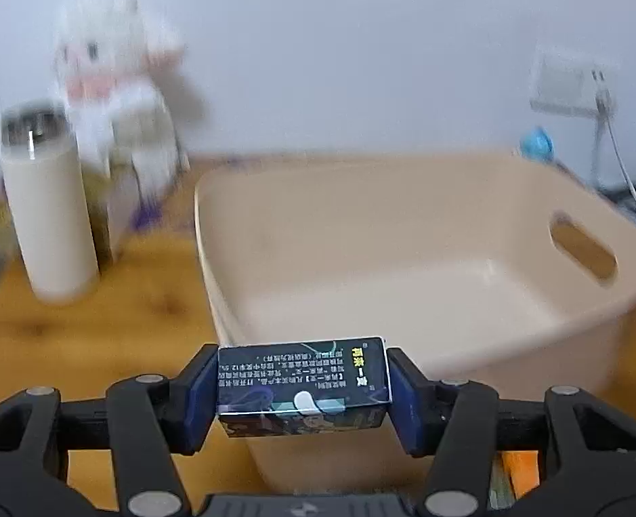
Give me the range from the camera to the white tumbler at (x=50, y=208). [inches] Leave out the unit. 13.7
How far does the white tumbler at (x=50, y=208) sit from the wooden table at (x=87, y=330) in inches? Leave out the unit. 3.9
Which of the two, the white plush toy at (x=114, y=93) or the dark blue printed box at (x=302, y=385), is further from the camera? white plush toy
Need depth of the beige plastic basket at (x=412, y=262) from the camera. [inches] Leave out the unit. 17.5
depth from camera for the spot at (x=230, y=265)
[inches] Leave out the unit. 14.8
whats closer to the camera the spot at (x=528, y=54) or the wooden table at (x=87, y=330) wooden table at (x=87, y=330)
